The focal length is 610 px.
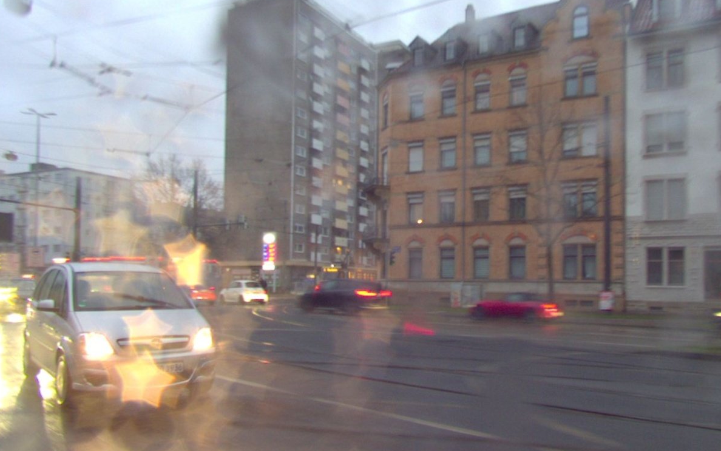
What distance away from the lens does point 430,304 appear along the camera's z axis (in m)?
38.7

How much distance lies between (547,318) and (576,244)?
39.5 ft

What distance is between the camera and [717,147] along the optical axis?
3036 cm

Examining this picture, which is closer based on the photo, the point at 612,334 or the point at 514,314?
the point at 514,314

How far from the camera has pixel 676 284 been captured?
31.1 meters

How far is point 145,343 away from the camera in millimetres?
7465

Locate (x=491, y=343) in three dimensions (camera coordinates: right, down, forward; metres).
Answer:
(3.30, 2.85, 14.81)

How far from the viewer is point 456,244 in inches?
1501

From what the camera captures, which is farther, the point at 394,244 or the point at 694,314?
the point at 394,244

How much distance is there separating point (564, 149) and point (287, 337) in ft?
80.5

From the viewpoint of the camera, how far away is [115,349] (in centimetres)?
734

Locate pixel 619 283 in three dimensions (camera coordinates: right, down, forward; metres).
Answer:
(14.31, 3.10, 32.27)

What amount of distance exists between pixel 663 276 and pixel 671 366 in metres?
23.4

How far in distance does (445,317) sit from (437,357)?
17065 mm

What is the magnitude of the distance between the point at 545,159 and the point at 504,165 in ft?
8.58

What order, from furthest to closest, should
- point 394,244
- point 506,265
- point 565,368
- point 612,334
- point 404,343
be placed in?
1. point 394,244
2. point 506,265
3. point 612,334
4. point 404,343
5. point 565,368

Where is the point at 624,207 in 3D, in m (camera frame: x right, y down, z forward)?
(14.65, -0.95, 32.61)

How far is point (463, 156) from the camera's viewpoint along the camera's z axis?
126ft

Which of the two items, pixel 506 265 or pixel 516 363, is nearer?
pixel 516 363

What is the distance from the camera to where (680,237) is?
30871 millimetres

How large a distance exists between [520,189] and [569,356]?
1834 centimetres

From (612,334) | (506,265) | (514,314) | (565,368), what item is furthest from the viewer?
(506,265)

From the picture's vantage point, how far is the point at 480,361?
438 inches
